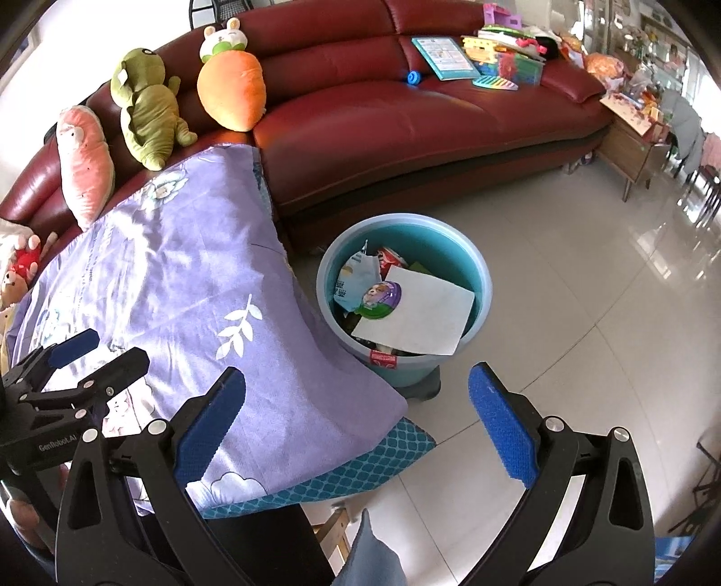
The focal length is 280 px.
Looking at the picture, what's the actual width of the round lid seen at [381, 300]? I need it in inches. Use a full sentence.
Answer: In reality, the round lid seen at [381, 300] is 1.7 inches wide.
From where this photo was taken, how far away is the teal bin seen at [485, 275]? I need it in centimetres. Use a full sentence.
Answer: The teal bin seen at [485, 275] lies at roughly 33.8 centimetres from the camera.
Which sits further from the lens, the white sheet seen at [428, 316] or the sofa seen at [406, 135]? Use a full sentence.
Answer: Of the sofa seen at [406, 135] and the white sheet seen at [428, 316], the one with the larger depth is the sofa.
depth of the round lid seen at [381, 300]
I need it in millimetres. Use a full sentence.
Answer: The range from the camera to the round lid seen at [381, 300] is 352 millimetres.
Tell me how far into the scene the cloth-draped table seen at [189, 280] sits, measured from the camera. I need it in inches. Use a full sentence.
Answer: The cloth-draped table seen at [189, 280] is at a depth of 12.2 inches.
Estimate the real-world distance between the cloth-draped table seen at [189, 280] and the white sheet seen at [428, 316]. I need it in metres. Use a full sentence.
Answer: The estimated distance from the white sheet seen at [428, 316] to the cloth-draped table seen at [189, 280] is 0.311 metres.
